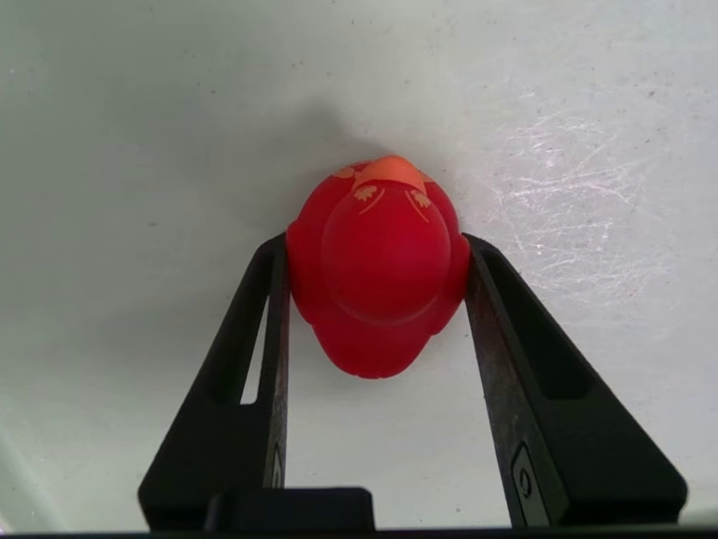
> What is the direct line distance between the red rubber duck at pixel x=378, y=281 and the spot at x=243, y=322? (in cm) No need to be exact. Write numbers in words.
three centimetres
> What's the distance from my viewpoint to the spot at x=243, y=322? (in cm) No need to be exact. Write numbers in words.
nine centimetres
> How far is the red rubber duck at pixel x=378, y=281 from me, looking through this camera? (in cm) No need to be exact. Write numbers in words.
nine centimetres
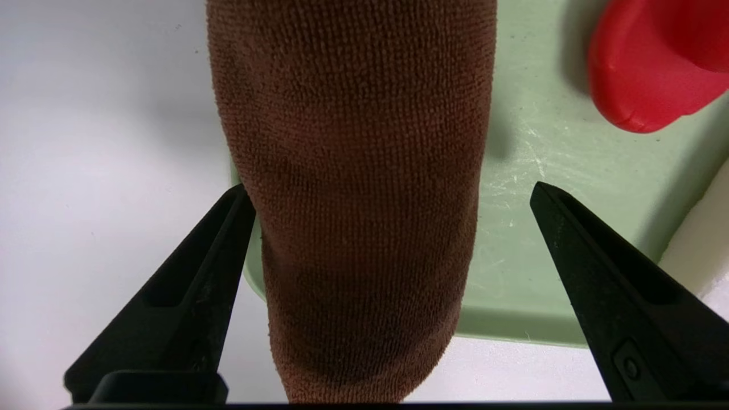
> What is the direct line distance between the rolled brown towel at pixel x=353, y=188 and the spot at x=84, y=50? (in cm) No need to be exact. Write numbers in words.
twelve centimetres
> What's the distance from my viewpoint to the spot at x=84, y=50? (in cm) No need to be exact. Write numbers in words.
thirteen centimetres
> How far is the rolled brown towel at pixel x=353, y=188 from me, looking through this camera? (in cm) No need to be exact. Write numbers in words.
eight centimetres
